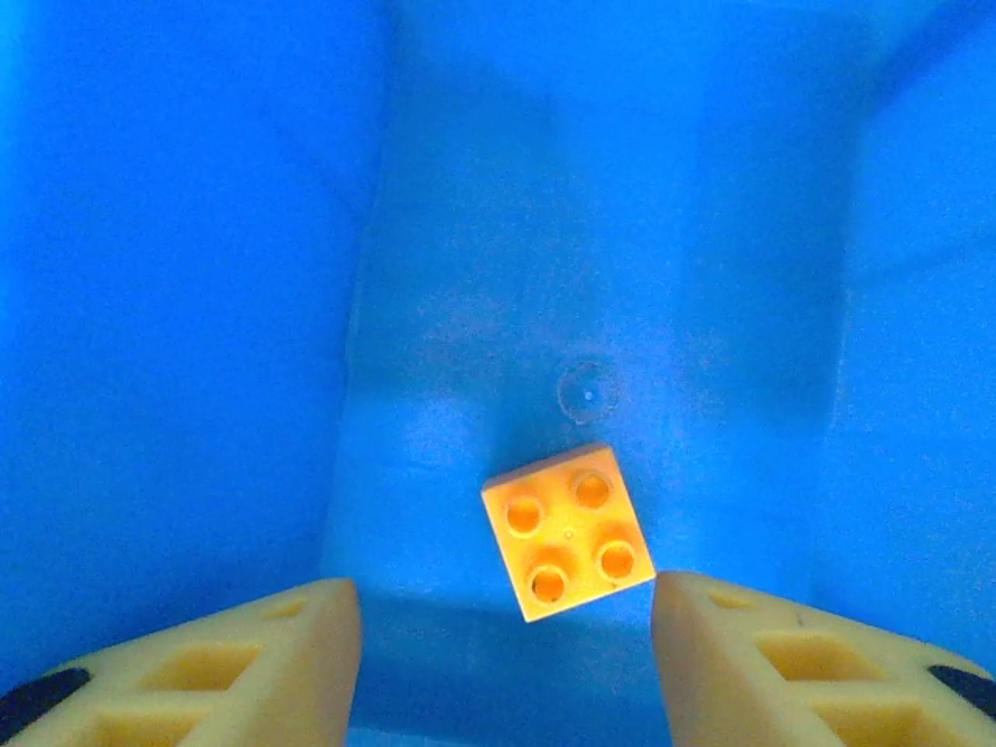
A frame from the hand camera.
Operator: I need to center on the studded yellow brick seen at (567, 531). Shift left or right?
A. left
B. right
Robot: B
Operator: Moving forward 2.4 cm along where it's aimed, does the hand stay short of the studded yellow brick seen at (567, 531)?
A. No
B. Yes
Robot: B
